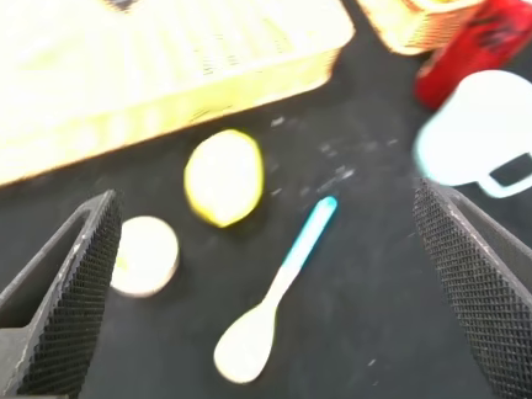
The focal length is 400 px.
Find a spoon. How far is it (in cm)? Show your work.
Location: (274, 299)
Opposite edges: (228, 379), (316, 203)
Size in pixels = sqrt((316 - 228)^2 + (379 - 203)^2) = 197 px
Real size: about 18.0 cm
Distance from the camera = focal length * real size / size in pixels = 400 * 18.0 / 197 = 36.5 cm
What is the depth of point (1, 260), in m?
0.34
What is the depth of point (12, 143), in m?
0.32
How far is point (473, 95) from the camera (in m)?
0.36
